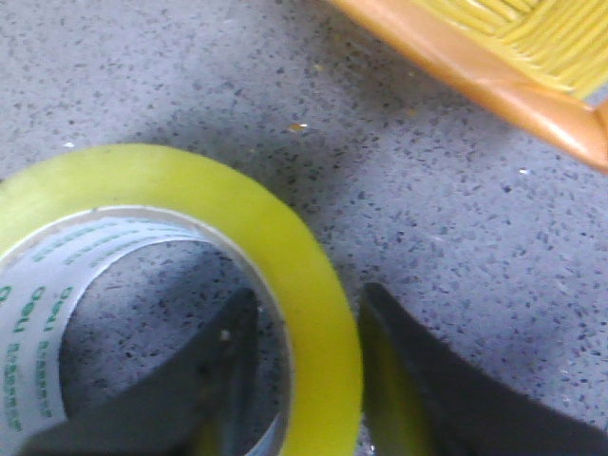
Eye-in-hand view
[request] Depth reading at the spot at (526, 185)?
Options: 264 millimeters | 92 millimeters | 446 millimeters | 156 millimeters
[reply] 156 millimeters
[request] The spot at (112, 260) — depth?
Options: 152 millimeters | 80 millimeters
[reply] 152 millimeters
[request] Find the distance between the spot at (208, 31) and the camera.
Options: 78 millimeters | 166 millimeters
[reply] 166 millimeters
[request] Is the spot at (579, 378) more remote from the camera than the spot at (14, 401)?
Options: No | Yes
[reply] Yes
